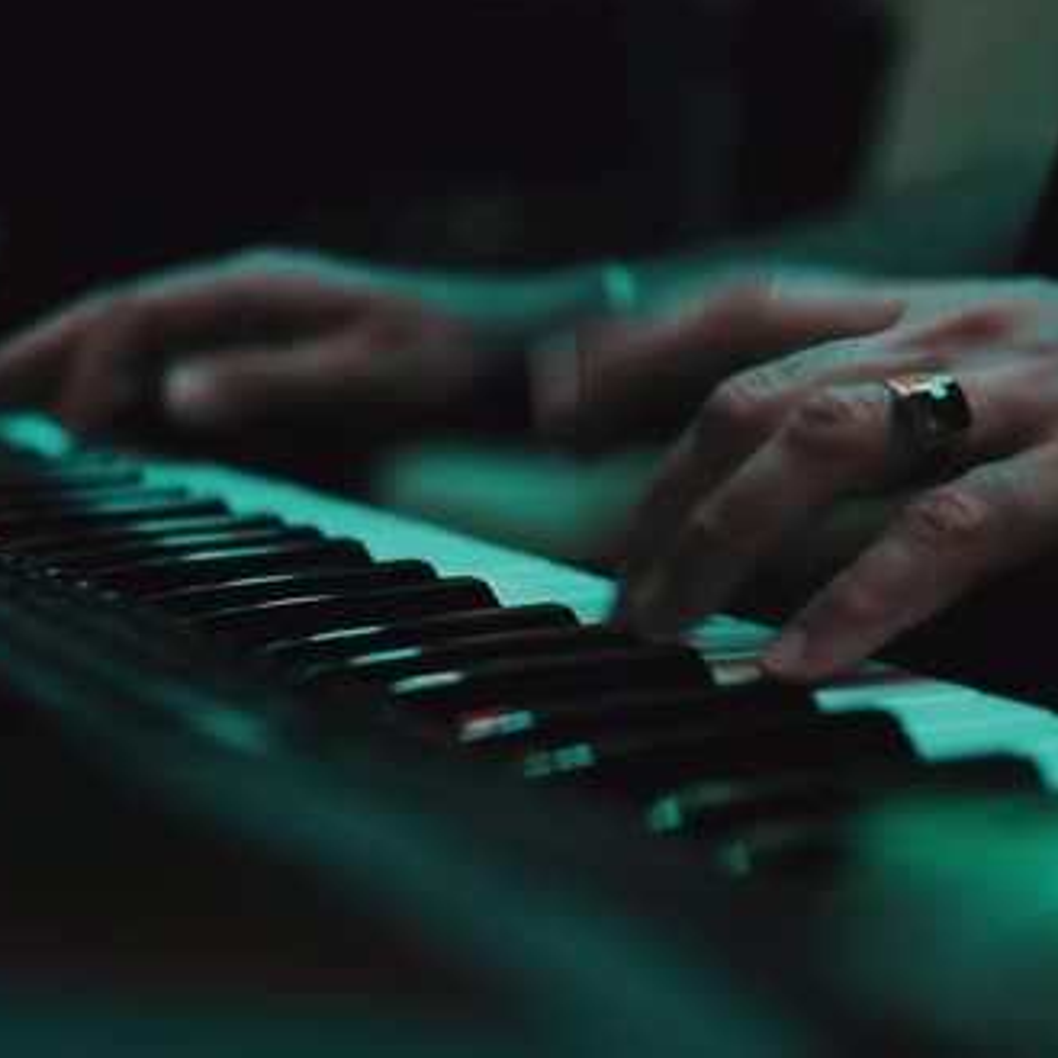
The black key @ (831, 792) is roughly 0.009 m across.
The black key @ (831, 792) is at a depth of 0.459 m.
